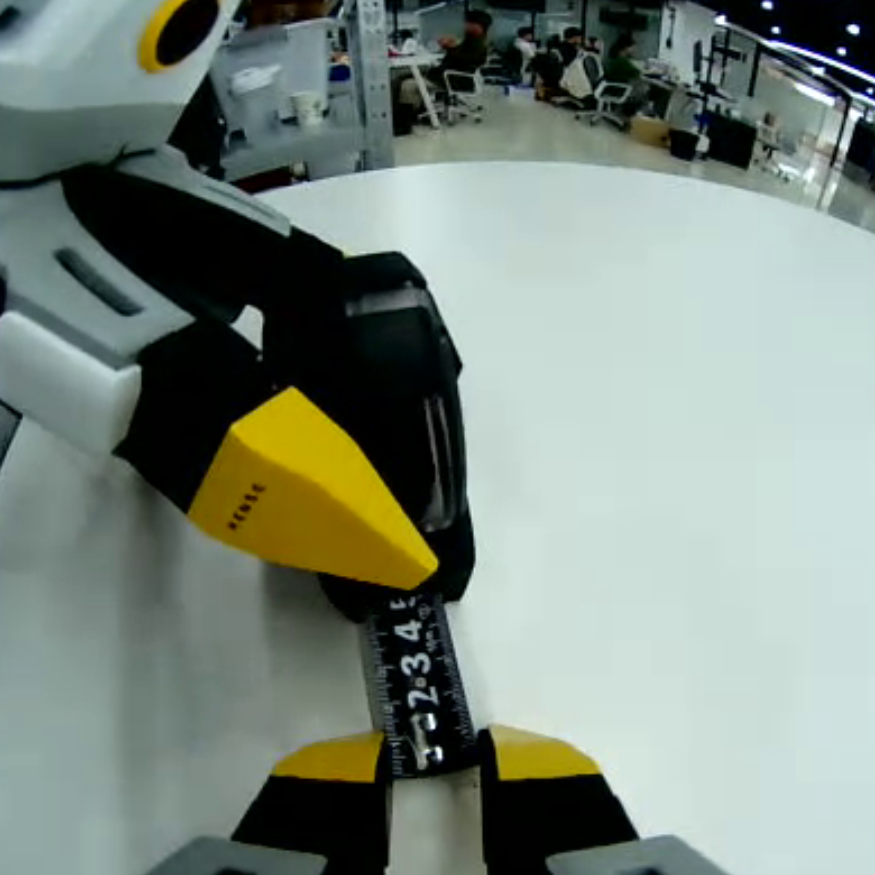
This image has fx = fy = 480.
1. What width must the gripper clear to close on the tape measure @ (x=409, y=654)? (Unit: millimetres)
23 millimeters
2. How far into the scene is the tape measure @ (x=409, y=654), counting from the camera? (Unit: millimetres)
121 millimeters
